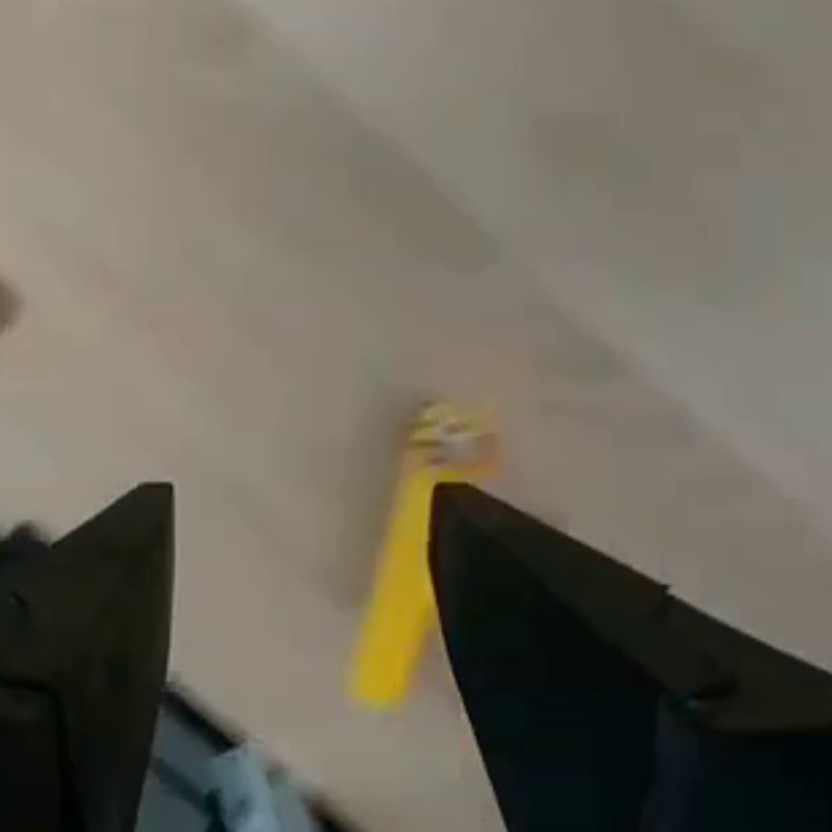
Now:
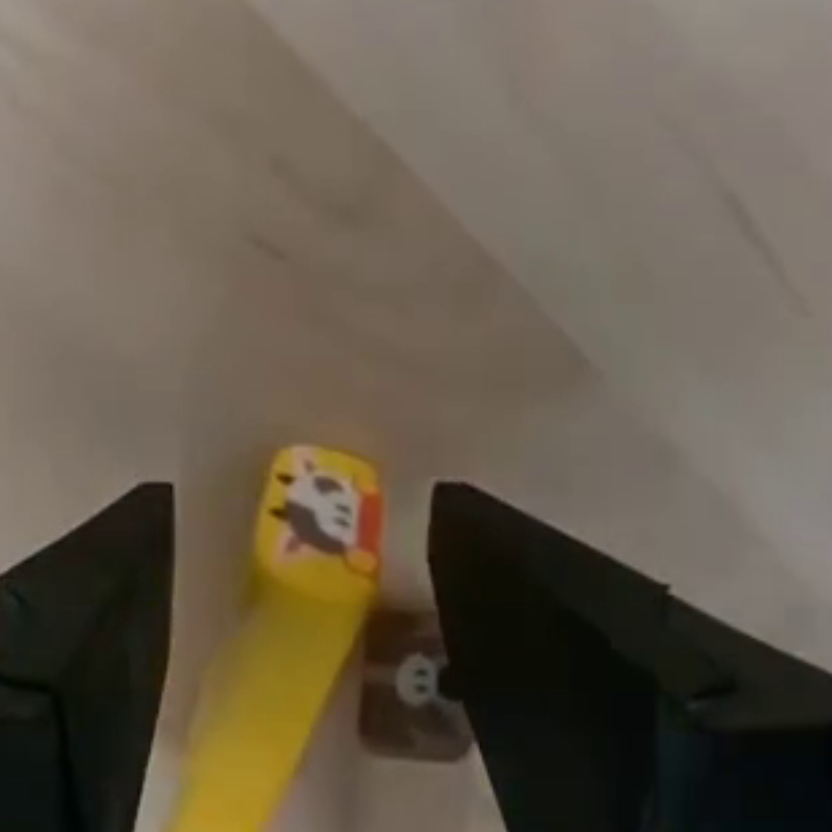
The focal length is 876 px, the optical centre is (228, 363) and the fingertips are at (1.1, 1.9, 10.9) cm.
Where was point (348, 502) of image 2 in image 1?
[471, 437]
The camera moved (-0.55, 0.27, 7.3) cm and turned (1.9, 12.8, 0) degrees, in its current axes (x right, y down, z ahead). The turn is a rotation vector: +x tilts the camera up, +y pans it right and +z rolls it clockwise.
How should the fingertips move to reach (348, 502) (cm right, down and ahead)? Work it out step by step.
Match in image 1: (471, 437)
Lens distortion: small
Without the rotation = (471, 437) rotated by (-1.9, -12.8, 0) degrees = (270, 463)
Parallax in x = 270 - 348 = -78 px
Pixels from centre = 270 - 228 = 42 px
Depth = (focal length * move right - pixels from centre * move ahead) / parallax = (876 * (-0.55) - 42 * 7.3) / (-78) = (-481.8 - 306.6) / (-78) = -788.4 / (-78) = 10.1 cm
Right of the camera = (x - centre x) * depth / focal length = (348 - 228) * 10.1 / 876 = 1.4 cm
Down from the camera = (y - centre y) * depth / focal length = (502 - 363) * 10.1 / 876 = 1.6 cm
From the fingertips = (right, down, depth) - fingertips = (1.4, 1.6, 10.1) - (1.1, 1.9, 10.9) = (0.3, -0.3, -0.8) cm
Would the fingertips close on that exact spot? yes
